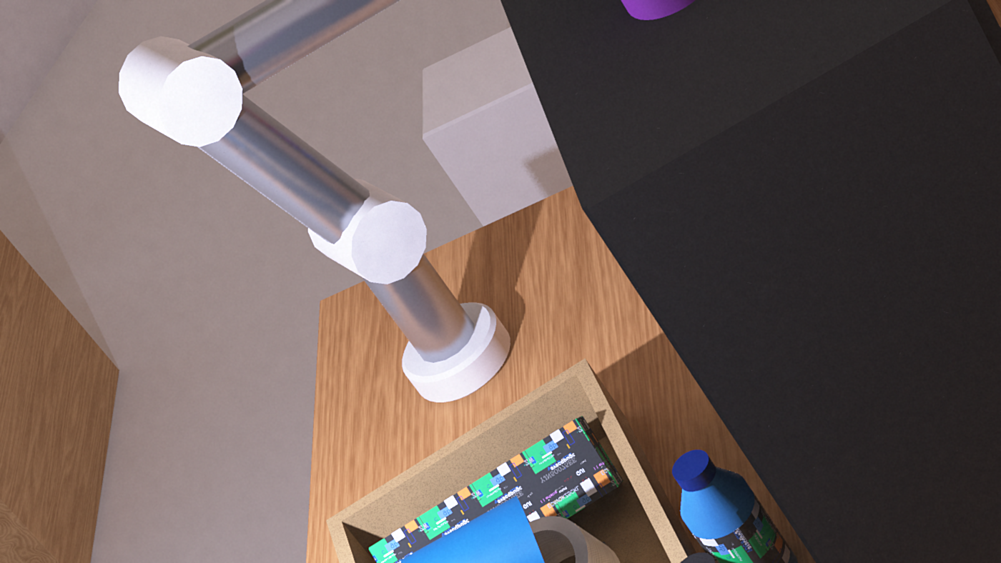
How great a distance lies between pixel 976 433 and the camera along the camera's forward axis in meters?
1.71

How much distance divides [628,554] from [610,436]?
0.315 ft

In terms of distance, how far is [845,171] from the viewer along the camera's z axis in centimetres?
157.4

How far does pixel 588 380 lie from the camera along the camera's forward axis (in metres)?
2.08

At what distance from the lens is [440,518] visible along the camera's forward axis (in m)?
2.03

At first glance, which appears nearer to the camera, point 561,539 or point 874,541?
point 874,541

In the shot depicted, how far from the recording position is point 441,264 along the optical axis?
246.1cm

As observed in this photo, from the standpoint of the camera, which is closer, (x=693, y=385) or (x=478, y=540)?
(x=478, y=540)

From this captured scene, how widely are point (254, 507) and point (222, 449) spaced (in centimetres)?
17.1

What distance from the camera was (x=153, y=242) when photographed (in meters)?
4.20

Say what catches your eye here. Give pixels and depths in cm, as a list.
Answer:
- bottle (726,514): 185.4 cm

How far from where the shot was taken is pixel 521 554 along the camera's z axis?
6.191 ft

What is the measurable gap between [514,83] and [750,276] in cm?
175.2

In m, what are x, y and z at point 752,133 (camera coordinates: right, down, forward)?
(0.155, -0.092, 1.546)

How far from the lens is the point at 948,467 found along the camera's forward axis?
172.1 centimetres

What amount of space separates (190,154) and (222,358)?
2.078 feet

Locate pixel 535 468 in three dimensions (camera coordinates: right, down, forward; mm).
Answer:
(29, 151, 2022)

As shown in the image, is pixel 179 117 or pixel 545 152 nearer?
pixel 179 117
